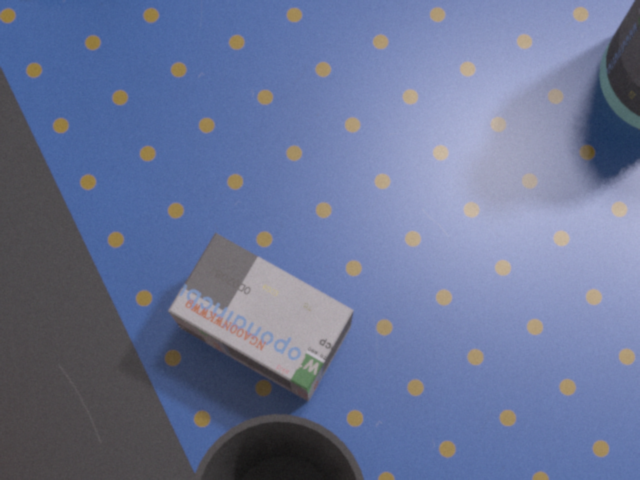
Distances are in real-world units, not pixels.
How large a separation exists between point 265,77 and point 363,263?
4.17 inches

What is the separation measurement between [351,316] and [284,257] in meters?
0.065

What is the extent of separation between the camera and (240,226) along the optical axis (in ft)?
2.102

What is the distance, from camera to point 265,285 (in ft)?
1.899

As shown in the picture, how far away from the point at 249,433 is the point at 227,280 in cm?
6.9

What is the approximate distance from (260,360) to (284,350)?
0.011m

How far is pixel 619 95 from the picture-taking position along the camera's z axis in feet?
2.082

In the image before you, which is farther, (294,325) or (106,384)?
(106,384)

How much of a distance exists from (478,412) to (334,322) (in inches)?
3.72

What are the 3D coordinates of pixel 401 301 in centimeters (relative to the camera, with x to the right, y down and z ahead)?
(3.9, 3.0, 63.3)

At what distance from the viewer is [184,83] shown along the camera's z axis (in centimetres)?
65.6

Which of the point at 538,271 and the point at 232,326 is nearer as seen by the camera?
the point at 232,326

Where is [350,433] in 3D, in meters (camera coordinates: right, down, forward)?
(0.014, 0.091, 0.620)

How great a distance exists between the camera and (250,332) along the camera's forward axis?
575 mm

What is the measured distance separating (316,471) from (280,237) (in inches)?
4.46

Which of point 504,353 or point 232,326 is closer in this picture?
point 232,326

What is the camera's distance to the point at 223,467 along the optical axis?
0.569 m

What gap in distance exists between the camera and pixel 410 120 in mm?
652

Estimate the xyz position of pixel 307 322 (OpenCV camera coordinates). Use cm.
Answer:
(-0.5, 3.6, 57.5)

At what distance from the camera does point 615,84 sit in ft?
2.074

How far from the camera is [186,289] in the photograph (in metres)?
0.578
